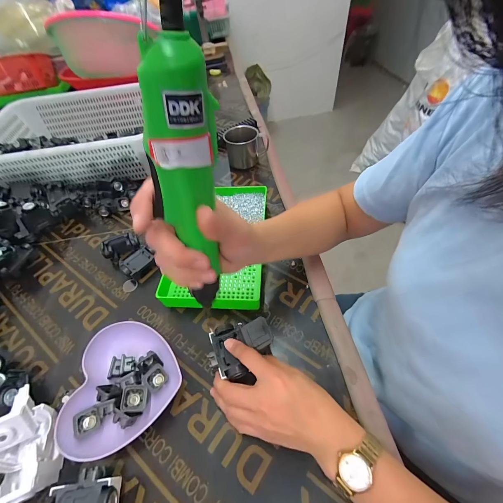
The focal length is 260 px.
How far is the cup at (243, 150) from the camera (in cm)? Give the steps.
Opposite edges: (224, 142), (269, 142)
Physical span ≈ 10.3 cm
Apparent span = 269 - 224 = 45 px
Depth = focal length · physical span / apparent span = 260 · 10.3 / 45 = 59.5 cm
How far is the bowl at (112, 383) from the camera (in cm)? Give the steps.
Opposite edges: (159, 334), (64, 457)
Physical span ≈ 19.2 cm
Apparent span = √((159 - 64)² + (457 - 334)²) = 155 px
Depth = focal length · physical span / apparent span = 260 · 19.2 / 155 = 32.2 cm
